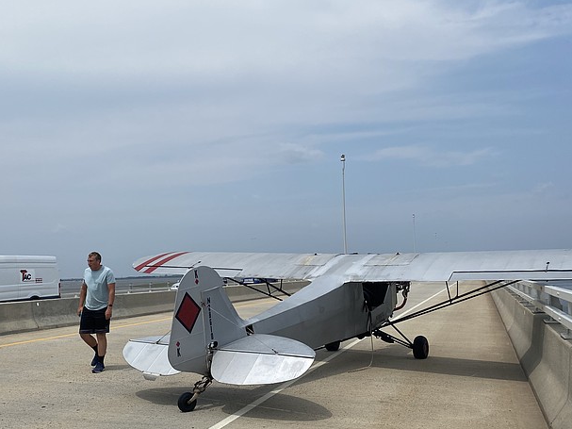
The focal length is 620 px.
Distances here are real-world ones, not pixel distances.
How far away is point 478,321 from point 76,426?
16097 millimetres

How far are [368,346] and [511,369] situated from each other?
4.10 metres

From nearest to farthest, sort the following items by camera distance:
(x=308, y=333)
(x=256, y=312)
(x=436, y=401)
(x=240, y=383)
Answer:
1. (x=240, y=383)
2. (x=436, y=401)
3. (x=308, y=333)
4. (x=256, y=312)

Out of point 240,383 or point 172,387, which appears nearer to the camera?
point 240,383

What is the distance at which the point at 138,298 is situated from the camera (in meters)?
23.7

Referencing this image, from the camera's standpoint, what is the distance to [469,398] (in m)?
8.45

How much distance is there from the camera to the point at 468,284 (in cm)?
6518

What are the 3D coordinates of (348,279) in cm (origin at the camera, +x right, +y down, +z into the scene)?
(113, 118, 1125)

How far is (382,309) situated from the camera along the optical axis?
12.8 meters

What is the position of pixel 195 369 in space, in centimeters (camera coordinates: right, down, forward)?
(-110, 189, 758)

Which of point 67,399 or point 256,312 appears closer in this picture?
point 67,399

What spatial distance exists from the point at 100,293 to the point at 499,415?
6.78 m

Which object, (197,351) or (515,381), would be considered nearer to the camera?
(197,351)

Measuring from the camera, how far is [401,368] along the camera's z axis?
11.2 meters

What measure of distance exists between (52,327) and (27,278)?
10127 mm

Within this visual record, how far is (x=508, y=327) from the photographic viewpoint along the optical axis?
16832 mm

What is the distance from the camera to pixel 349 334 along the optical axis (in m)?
11.6

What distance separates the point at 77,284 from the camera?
2814 inches

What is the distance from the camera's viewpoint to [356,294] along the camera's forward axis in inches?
469

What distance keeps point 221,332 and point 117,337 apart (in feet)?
28.6

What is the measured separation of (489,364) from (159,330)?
9.26 meters

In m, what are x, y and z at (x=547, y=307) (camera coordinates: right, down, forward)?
(4.11, 1.47, 9.69)

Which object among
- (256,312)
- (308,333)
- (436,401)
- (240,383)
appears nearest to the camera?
(240,383)
